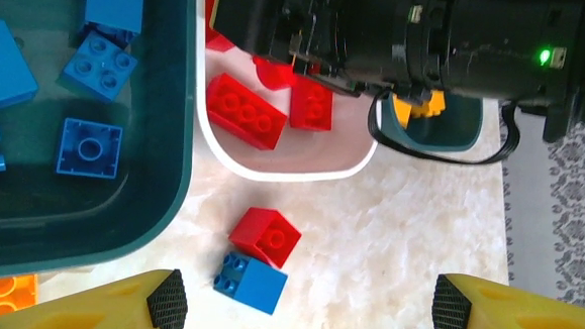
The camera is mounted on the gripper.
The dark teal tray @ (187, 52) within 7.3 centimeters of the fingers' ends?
No.

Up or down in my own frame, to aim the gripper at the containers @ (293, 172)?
down

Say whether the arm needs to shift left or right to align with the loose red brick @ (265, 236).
left

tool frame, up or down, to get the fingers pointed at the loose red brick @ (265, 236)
down

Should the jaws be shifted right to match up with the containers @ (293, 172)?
No.

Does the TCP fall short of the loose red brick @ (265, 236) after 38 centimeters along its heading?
No.

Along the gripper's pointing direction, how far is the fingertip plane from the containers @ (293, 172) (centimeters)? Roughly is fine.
18

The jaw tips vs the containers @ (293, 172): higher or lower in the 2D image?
Lower.

